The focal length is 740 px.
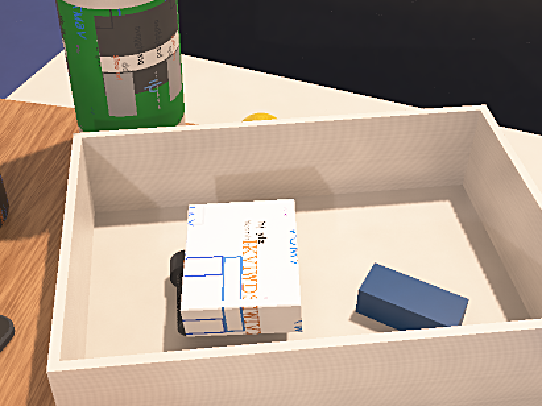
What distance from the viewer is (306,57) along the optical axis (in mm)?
880

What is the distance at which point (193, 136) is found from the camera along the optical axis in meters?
0.528

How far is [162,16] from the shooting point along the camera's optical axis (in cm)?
51.5

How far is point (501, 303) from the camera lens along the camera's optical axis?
1.667ft

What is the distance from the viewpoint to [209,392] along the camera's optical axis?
40.3 cm

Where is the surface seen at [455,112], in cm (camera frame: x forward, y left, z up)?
(54.7, -13.4, 6.6)

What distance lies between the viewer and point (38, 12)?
8.013ft

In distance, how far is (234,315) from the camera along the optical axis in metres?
0.440

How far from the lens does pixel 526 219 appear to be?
492mm

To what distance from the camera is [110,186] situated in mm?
549
